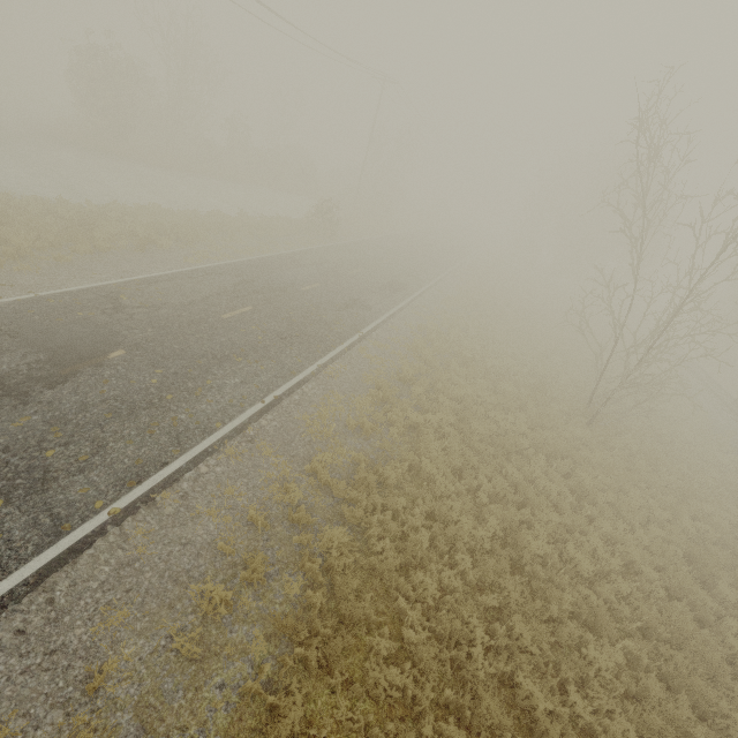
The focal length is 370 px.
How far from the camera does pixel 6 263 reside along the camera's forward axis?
1157 cm

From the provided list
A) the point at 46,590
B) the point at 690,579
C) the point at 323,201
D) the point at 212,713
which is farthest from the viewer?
the point at 323,201

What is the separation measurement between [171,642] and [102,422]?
4.57 meters

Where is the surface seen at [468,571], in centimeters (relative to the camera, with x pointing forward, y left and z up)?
(784, -212, -430)

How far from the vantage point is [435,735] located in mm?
5535

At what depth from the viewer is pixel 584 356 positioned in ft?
77.1

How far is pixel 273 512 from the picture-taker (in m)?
7.59

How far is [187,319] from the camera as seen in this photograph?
38.7ft

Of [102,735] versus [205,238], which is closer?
[102,735]

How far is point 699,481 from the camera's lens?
47.6ft

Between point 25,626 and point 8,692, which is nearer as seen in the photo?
point 8,692

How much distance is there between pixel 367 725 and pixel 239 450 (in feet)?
18.0

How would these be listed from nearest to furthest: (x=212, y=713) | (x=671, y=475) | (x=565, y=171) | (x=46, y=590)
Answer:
1. (x=212, y=713)
2. (x=46, y=590)
3. (x=671, y=475)
4. (x=565, y=171)

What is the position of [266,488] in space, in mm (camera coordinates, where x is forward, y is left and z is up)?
(7922, 2191, -2562)

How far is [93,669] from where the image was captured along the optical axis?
4863 millimetres

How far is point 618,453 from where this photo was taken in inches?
563

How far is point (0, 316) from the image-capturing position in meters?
9.28
